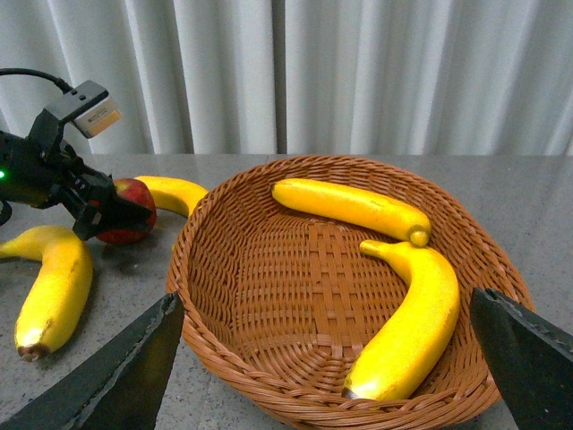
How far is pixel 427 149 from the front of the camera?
643 millimetres

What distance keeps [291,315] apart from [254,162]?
0.377 meters

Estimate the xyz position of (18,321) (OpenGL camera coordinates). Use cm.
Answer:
(-19.8, -7.5, -26.1)

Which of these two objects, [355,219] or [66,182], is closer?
[66,182]

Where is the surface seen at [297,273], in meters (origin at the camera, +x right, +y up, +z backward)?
(0.010, -0.051, -0.333)

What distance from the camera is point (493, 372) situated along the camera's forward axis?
0.091 m

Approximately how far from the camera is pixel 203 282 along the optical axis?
0.281 meters

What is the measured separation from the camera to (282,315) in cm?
28.8

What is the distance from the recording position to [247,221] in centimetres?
39.0

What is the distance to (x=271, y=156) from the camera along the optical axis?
64.4cm

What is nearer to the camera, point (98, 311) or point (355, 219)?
point (98, 311)

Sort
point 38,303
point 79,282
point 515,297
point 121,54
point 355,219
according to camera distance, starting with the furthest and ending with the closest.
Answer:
point 121,54 > point 355,219 > point 79,282 > point 38,303 > point 515,297

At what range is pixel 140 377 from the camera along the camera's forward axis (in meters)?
0.075

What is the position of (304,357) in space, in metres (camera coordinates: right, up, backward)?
(0.013, -0.099, -0.254)

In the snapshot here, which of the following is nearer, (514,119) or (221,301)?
(221,301)

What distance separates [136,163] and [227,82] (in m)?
0.211

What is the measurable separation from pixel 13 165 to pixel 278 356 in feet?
0.817

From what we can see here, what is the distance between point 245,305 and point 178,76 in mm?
471

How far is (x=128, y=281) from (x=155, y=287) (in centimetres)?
3.0

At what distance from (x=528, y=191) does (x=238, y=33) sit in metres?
0.499

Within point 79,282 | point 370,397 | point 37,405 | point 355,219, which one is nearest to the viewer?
point 37,405

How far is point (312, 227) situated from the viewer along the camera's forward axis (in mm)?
399

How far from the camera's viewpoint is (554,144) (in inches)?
24.62
